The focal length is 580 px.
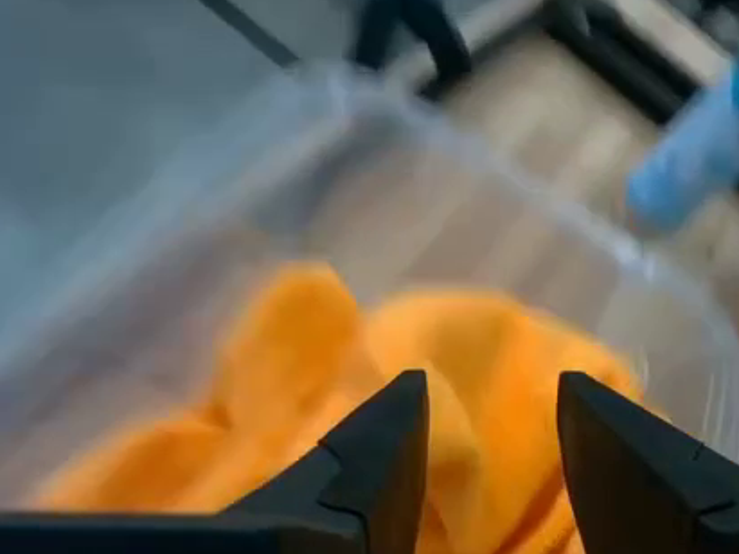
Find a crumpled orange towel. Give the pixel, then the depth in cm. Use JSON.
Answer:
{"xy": [479, 358], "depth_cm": 18.8}

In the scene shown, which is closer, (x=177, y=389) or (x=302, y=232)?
(x=177, y=389)

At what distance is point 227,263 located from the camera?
1.069 ft

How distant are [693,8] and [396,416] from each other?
2.256 feet

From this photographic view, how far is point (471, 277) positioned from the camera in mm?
360

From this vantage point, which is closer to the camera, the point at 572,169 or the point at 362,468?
the point at 362,468

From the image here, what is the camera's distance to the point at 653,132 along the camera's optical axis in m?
0.478

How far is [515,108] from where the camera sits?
447mm

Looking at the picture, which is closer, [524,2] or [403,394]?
[403,394]

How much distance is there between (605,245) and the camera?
1.318 feet

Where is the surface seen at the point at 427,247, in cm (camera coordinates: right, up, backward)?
(3.7, 1.8, -36.3)

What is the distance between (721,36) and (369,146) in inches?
17.38

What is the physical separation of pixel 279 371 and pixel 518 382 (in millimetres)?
80

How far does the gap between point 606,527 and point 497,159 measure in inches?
14.42

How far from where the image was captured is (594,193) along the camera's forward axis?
0.425 metres

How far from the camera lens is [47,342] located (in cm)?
28.6

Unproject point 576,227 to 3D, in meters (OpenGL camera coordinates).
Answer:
(0.148, 0.035, -0.403)

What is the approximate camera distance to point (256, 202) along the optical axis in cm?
34.8
